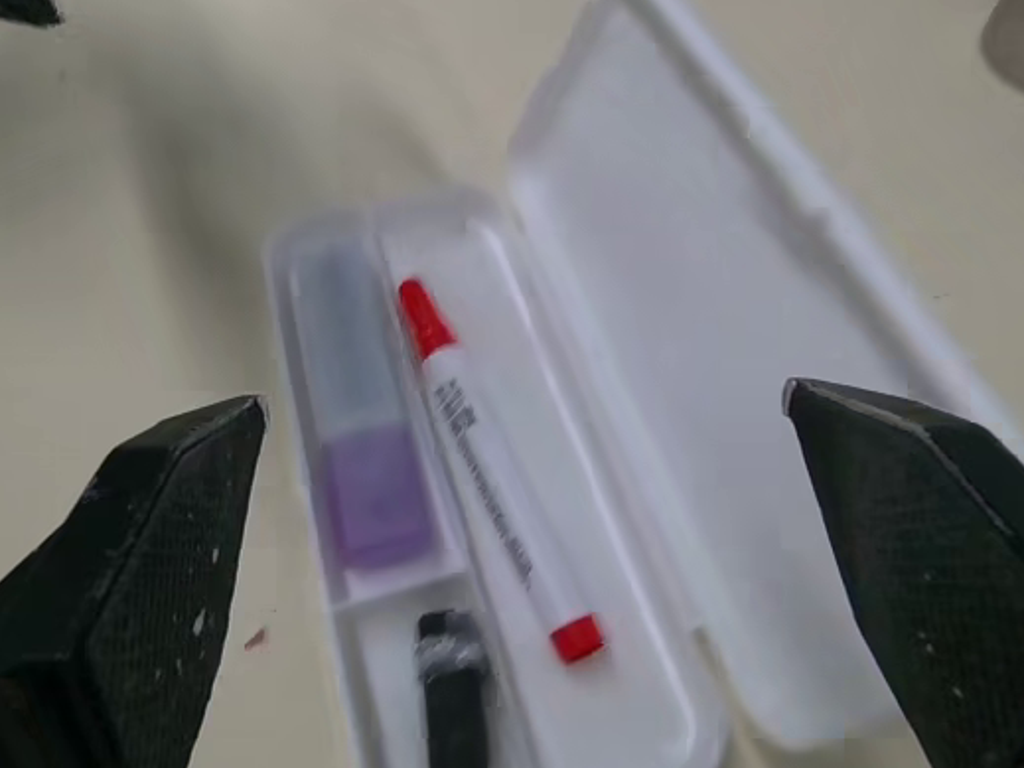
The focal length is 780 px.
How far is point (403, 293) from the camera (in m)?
0.259
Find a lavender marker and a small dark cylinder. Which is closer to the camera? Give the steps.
Lavender marker: at (358, 429), depth ≈ 22.5 cm
Small dark cylinder: at (452, 725), depth ≈ 18.5 cm
Comparison: 18.5 < 22.5
Answer: small dark cylinder
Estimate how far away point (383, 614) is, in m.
0.212
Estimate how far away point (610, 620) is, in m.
0.207
